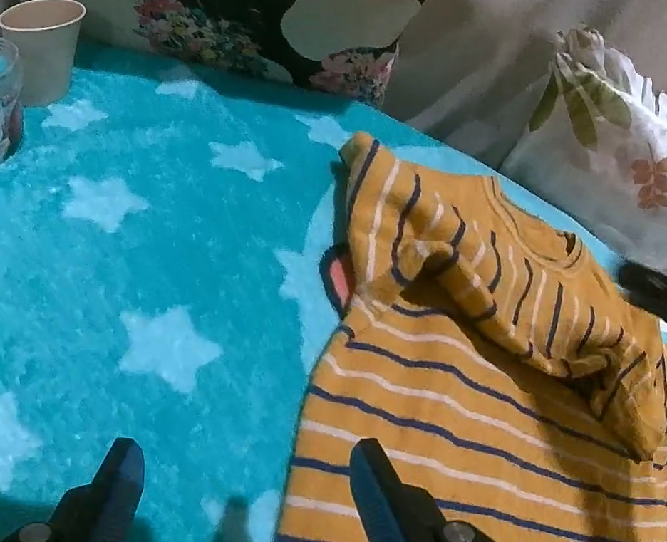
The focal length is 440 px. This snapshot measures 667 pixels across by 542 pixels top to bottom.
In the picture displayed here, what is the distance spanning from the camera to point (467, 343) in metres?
0.29

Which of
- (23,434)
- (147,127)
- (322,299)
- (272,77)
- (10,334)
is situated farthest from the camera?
(272,77)

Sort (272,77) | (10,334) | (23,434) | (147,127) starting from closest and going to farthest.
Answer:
(23,434), (10,334), (147,127), (272,77)

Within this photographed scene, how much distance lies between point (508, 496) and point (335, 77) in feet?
1.25

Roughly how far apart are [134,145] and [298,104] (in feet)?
0.55

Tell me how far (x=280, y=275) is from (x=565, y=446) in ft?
0.83

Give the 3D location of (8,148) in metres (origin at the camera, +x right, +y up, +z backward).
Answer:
(-0.229, 0.101, -0.249)

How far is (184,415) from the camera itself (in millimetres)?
207

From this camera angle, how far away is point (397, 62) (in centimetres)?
45.8

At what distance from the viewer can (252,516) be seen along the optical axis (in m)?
0.19

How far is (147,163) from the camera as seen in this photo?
0.30m

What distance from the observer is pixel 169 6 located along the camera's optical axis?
31.3 cm

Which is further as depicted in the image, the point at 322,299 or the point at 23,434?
the point at 322,299

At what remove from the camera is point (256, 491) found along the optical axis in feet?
0.65

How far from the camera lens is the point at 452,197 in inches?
15.09

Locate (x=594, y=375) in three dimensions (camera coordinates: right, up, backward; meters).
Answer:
(0.232, -0.079, -0.326)

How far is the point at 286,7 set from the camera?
31.5cm

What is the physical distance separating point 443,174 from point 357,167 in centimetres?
11.1

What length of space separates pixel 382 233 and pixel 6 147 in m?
0.28

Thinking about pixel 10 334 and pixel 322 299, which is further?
pixel 322 299

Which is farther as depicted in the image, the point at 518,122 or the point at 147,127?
the point at 518,122

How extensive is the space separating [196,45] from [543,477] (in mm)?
457

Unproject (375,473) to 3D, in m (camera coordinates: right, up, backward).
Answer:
(0.012, -0.047, -0.097)
